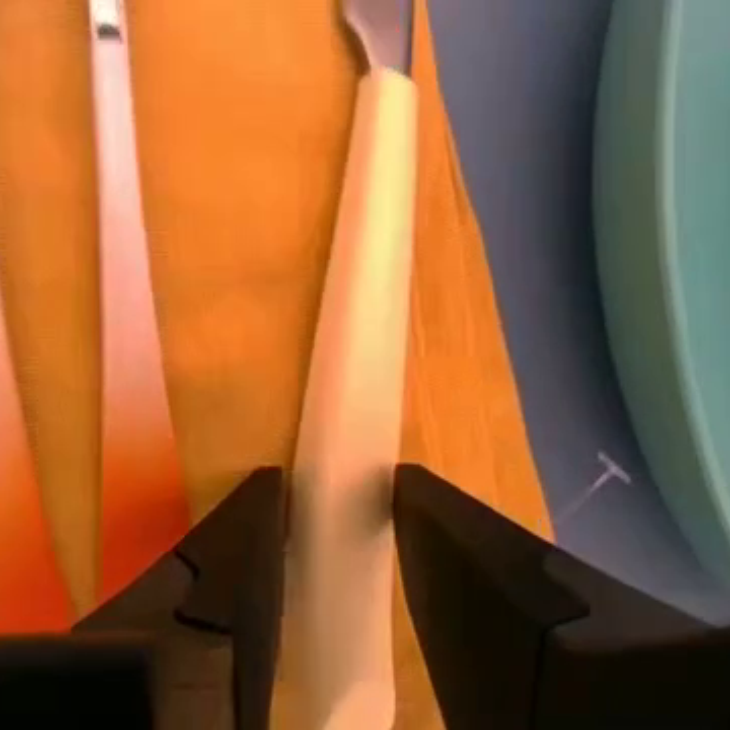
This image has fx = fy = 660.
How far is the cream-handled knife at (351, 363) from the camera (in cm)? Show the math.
Actual span ≈ 1.6 cm
Endpoints: (311, 362), (405, 366)
Apparent span = √((405 - 311)² + (366 - 362)²) = 94 px
Depth = focal length · actual span / apparent span = 660 · 1.6 / 94 = 11.2 cm
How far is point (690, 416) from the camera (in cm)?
11.7
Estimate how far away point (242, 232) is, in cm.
10.8
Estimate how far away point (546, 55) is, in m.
0.134
